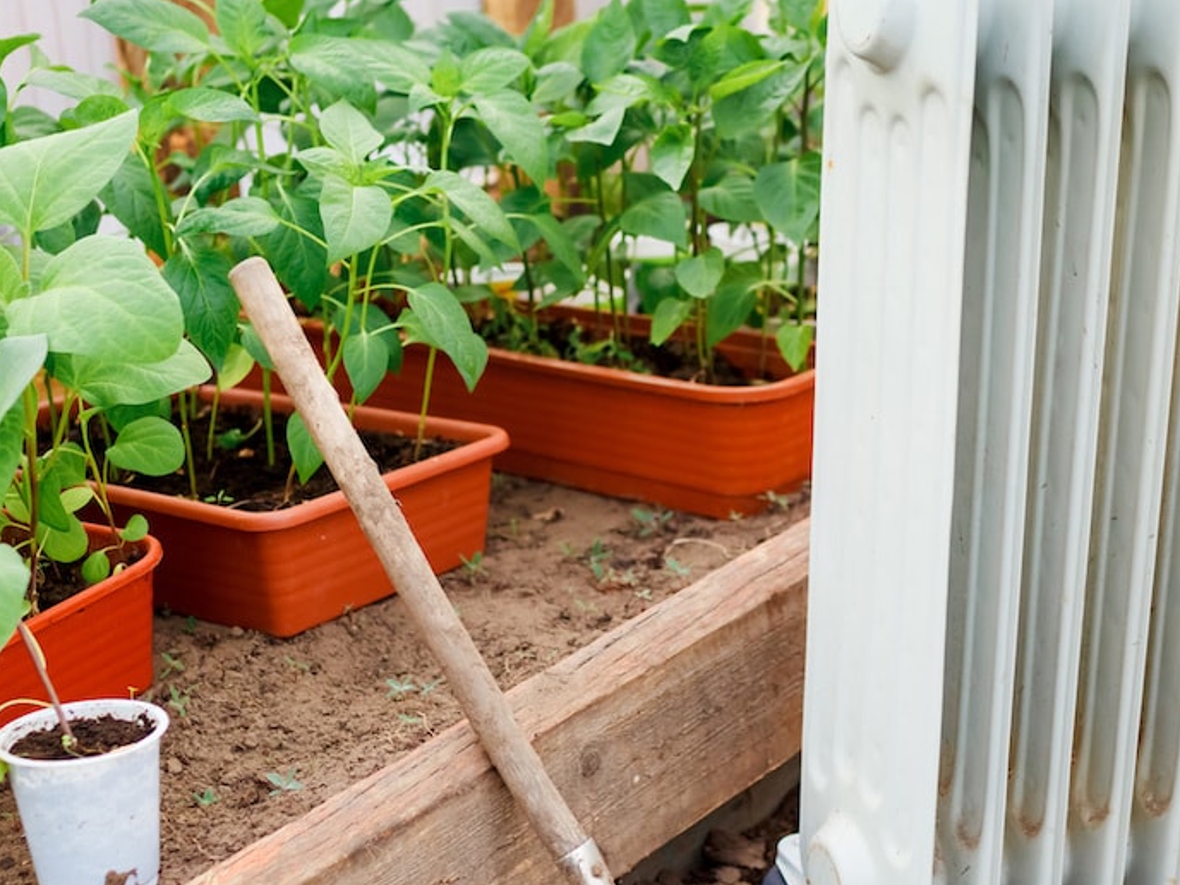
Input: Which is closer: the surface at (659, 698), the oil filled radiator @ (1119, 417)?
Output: the oil filled radiator @ (1119, 417)
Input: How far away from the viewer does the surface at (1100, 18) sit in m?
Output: ~1.14 m
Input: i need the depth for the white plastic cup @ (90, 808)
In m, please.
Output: ~1.17 m
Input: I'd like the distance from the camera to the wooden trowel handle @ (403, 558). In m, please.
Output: ~1.32 m
